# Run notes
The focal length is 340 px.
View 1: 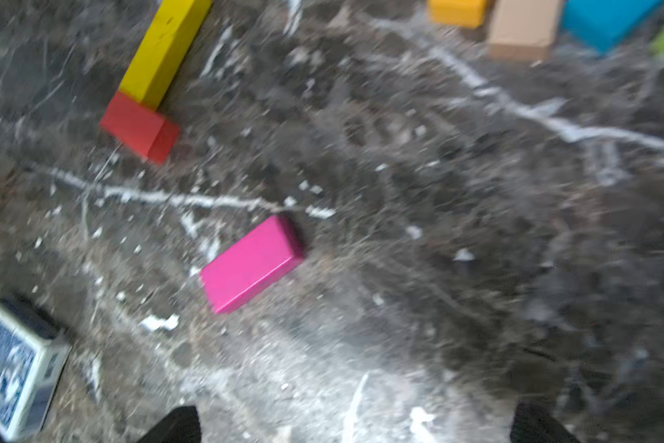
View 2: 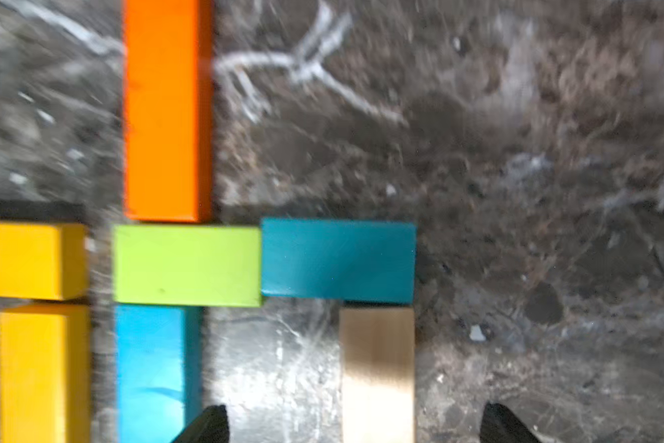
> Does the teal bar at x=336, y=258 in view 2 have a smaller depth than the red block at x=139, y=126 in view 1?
Yes
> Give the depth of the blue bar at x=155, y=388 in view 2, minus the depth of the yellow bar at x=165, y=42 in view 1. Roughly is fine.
-11 centimetres
